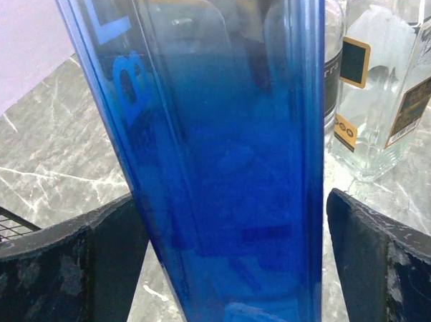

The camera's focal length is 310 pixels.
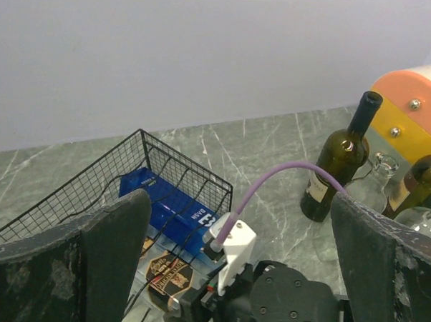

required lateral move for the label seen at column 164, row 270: left
